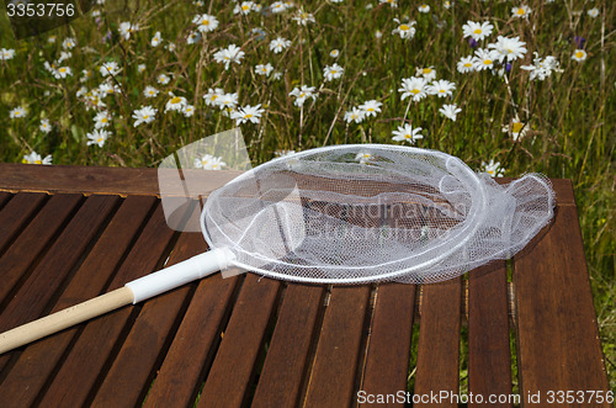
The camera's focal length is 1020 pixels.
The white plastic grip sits 100.3cm from the camera.
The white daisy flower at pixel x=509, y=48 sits 138.0cm from the camera.
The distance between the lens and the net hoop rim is 98.9cm.
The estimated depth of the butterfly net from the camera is 107.9cm.
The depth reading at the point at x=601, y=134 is 151.6cm.
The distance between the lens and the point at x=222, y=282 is 101.4cm.
